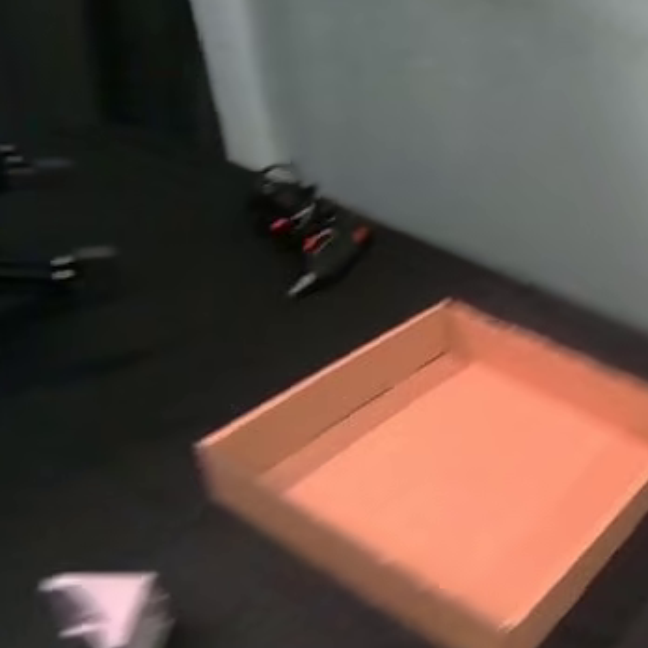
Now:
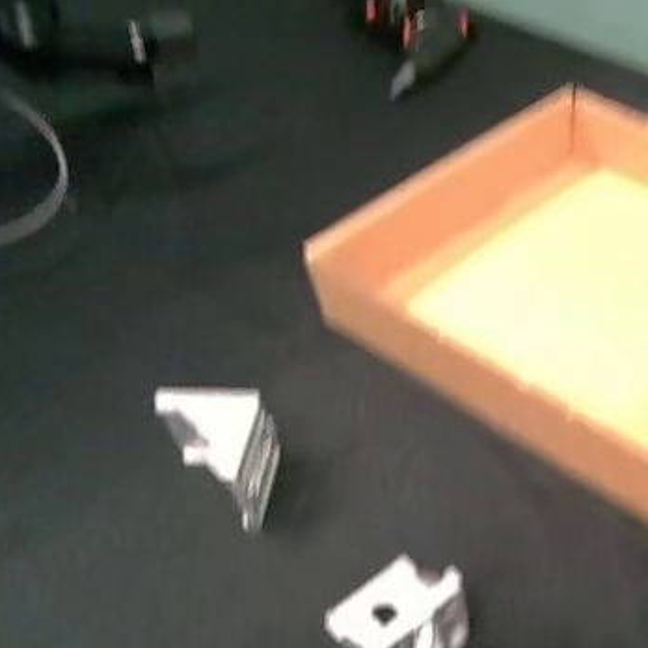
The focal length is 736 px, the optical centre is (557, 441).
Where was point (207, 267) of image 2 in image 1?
[107, 450]
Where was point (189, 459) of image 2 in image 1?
[66, 634]
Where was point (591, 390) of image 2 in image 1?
[449, 560]
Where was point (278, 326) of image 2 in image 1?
[170, 505]
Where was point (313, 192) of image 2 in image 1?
[213, 382]
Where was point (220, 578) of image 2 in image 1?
out of view
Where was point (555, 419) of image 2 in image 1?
[411, 589]
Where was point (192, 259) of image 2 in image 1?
[93, 443]
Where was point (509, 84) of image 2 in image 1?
[397, 287]
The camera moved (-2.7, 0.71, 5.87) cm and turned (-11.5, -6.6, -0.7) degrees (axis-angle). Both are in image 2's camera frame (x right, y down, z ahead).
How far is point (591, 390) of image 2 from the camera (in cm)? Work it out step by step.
In image 1: (449, 560)
Lens distortion: small
Corrected for the turn = (449, 560) rotated by (11.5, 6.6, 0.7) degrees = (535, 410)
Shift in x = 535 − 591 = -56 px
Pixels from centre = 535 − 557 = -22 px
Depth = (focal length × move right − pixels from centre × move ahead) ÷ shift = (736 × (-2.7) − (-22) × 5.87) ÷ (-56) = (-1987.2 − (-129.14)) ÷ (-56) = -1858.06 ÷ (-56) = 33.2 cm
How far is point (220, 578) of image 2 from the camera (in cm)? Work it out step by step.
In image 1: out of view, so can't triangulate
Depth by eye ≈ 27.1 cm
